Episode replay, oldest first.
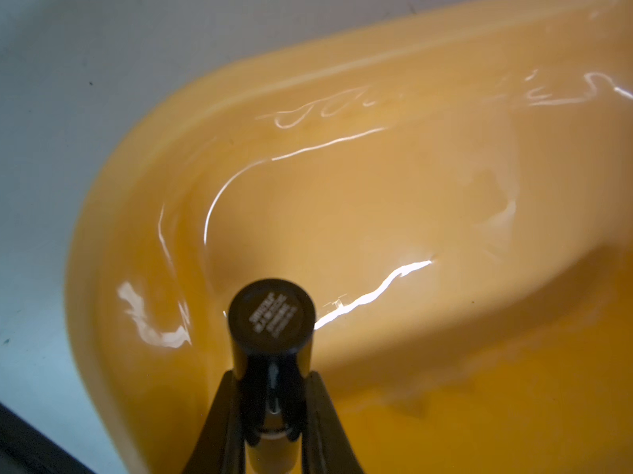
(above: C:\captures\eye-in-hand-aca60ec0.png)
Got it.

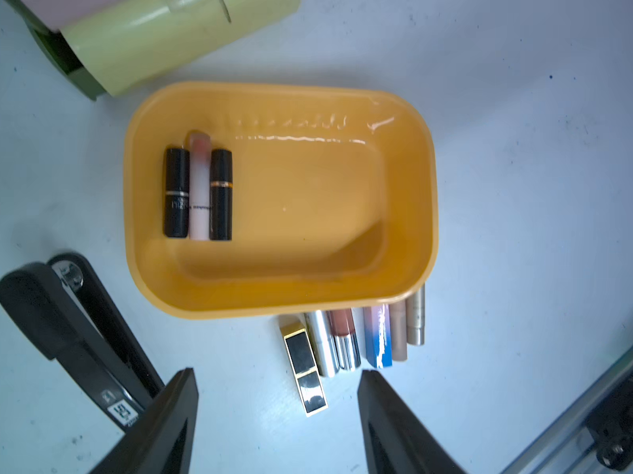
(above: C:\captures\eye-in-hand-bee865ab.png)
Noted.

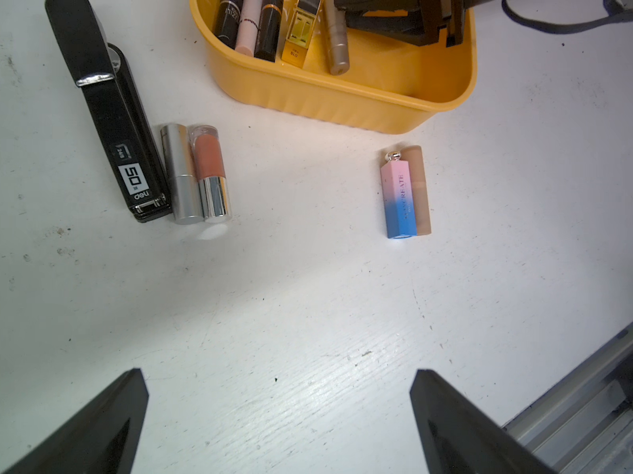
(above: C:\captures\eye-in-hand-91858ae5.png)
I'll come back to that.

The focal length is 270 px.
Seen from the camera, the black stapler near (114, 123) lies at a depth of one hundred sixty-eight millimetres.
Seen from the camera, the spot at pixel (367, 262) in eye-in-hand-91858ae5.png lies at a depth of two hundred sixty millimetres.
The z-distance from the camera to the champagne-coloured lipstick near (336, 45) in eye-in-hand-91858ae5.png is two hundred sixty millimetres.
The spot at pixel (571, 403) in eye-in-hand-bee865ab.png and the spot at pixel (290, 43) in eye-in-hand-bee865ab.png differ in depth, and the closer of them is the spot at pixel (290, 43) in eye-in-hand-bee865ab.png.
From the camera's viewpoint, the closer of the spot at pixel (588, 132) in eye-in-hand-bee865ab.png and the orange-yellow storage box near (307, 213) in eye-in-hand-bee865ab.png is the orange-yellow storage box near (307, 213) in eye-in-hand-bee865ab.png.
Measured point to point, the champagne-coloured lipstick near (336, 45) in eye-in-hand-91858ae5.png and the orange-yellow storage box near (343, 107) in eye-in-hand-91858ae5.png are seventy-one millimetres apart.
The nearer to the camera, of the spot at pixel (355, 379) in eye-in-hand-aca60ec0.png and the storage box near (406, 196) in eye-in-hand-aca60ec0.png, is the storage box near (406, 196) in eye-in-hand-aca60ec0.png.
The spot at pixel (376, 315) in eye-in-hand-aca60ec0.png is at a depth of one hundred thirty-seven millimetres.
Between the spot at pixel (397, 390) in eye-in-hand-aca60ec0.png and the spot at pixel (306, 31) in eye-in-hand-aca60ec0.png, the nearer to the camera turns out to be the spot at pixel (306, 31) in eye-in-hand-aca60ec0.png.
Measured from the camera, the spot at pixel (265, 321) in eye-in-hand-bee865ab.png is two hundred sixty-three millimetres away.
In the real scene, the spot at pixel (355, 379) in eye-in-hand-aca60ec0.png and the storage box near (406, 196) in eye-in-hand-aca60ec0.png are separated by ninety-four millimetres, point to point.
